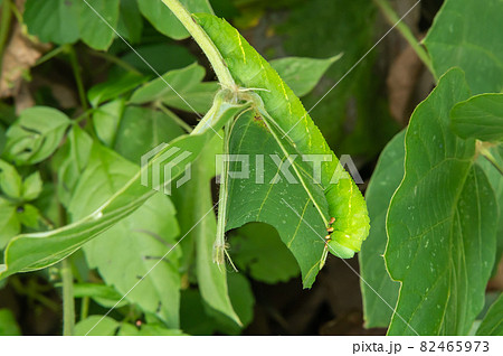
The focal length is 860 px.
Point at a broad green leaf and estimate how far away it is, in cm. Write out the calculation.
Pixel: (440, 224)
Edges: (436, 334), (445, 74)
Size in the image = sqrt((445 - 436)^2 + (334 - 74)^2) = 260 px
True size: about 7.5 cm
Depth = focal length * true size / size in the image = 860 * 7.5 / 260 = 24.8 cm
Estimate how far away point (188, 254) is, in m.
0.321
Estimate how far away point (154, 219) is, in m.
0.292
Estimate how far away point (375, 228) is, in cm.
28.9
